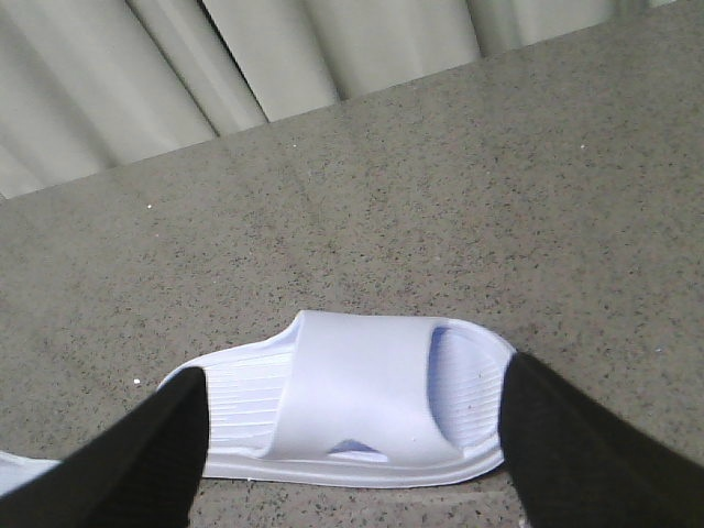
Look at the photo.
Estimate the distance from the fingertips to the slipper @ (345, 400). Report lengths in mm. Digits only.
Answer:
161
